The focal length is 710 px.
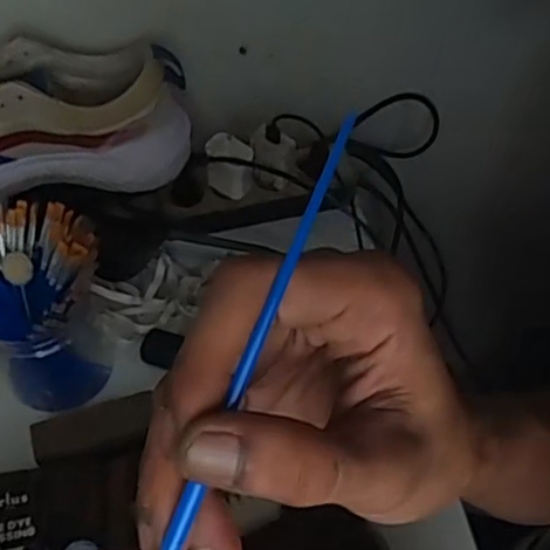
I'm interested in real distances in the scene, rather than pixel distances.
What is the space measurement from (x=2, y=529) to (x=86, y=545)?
5.5 centimetres

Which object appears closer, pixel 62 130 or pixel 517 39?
pixel 62 130

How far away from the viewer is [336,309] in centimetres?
19.5

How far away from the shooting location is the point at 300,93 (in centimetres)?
76.6

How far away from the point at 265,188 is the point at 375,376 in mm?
521

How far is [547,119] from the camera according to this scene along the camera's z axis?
882 millimetres

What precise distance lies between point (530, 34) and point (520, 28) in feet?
0.057

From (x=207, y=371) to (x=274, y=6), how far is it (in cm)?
53.2

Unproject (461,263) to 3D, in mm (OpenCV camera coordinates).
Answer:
(273, -16, 1038)

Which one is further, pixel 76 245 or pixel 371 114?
pixel 371 114

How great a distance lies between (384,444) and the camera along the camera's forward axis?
191mm

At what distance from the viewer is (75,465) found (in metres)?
0.522

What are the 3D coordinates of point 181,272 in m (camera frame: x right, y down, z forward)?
(-0.090, -0.002, 0.697)

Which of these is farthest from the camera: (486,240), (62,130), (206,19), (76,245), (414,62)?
(486,240)

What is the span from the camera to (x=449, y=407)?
21.6cm

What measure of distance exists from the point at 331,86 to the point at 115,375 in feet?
1.216

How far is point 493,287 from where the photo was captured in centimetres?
105.3

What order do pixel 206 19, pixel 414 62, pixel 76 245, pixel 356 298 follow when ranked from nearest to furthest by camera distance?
pixel 356 298
pixel 76 245
pixel 206 19
pixel 414 62

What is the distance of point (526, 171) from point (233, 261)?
0.838 meters

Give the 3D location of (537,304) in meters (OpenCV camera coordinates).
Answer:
(0.395, 0.045, 1.057)

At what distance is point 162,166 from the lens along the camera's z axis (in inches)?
25.58

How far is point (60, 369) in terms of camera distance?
0.586 meters

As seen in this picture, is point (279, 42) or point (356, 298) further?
point (279, 42)
